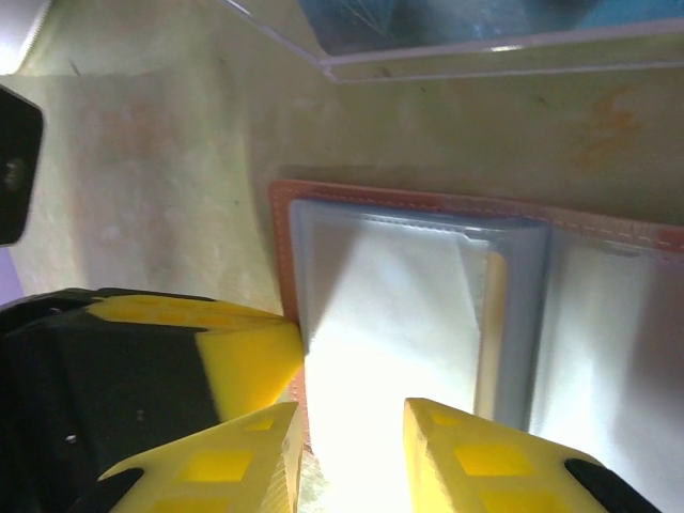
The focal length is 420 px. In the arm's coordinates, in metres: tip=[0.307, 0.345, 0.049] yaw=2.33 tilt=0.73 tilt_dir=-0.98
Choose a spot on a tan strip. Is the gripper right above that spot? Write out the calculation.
Tan strip: at (494, 321)
Spot straight below the gripper: (403, 380)
Gap right in the picture ≈ 0.022 m
Gap up in the picture ≈ 0.025 m
Picture right, in the arm's axes = (cos(yaw), sin(yaw)) = (cos(2.33), sin(2.33)) = (-0.688, 0.725)
Picture up, in the arm's axes = (-sin(yaw), cos(yaw)) = (-0.725, -0.688)
Move = gap right · picture right + gap up · picture up = 0.022 · (-0.688, 0.725) + 0.025 · (-0.725, -0.688) = (-0.033, -0.001) m
Goal = tip + move = (0.307, 0.345) + (-0.033, -0.001) = (0.274, 0.344) m
Distance to move = √((-0.033)² + (-0.001)²) = 0.033 m
Lined up (within 0.02 m)? 0.033 ≥ 0.02, so no
